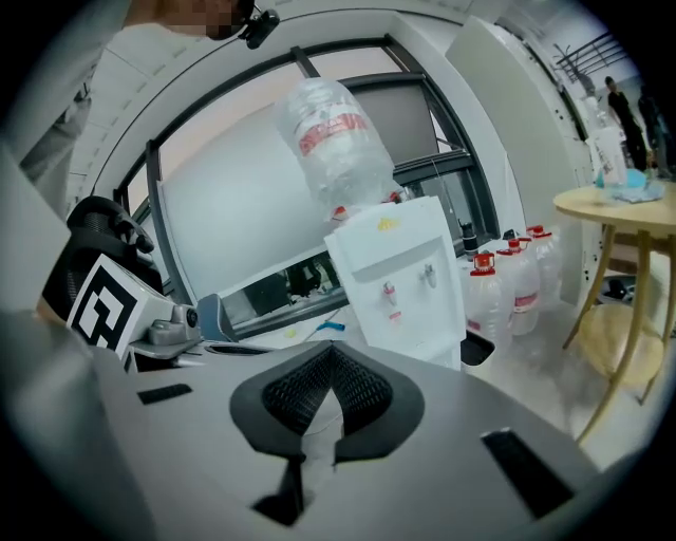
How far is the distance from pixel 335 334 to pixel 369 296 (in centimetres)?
48.3

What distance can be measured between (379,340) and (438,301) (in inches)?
7.92

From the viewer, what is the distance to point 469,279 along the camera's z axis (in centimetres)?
58.7

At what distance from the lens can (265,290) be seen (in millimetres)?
1152

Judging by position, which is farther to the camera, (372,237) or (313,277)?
(313,277)

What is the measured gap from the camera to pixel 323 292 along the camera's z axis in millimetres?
1198

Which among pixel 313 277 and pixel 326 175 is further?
pixel 313 277

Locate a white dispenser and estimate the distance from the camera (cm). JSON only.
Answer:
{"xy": [406, 285], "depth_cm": 39.6}

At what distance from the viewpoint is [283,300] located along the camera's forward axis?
118.2 cm

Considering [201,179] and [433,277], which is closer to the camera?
[433,277]

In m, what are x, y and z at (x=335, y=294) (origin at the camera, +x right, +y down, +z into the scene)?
(-0.004, 0.213, 1.180)

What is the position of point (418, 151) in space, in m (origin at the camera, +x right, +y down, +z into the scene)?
(0.636, -0.876, 0.987)

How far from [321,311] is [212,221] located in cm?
106.3

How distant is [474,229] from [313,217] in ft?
4.549

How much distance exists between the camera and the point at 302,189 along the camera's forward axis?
3.240ft

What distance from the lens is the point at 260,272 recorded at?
1.093 m

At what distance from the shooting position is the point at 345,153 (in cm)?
34.6

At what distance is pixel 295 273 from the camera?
3.737 ft
